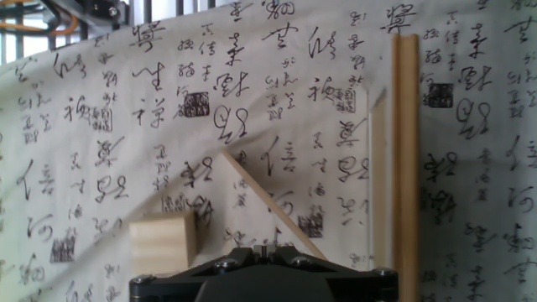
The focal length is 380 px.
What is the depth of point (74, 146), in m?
0.463
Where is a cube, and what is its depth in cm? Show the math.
Position in the image: (163, 231)
Endpoints: (132, 246), (195, 240)
Apparent span = sqrt((195 - 132)^2 + (246 - 240)^2) = 63 px
Real span ≈ 6.8 cm
Distance = focal length * real span / apparent span = 380 * 6.8 / 63 = 41.0 cm
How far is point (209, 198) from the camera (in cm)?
46.7
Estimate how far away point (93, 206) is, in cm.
46.2
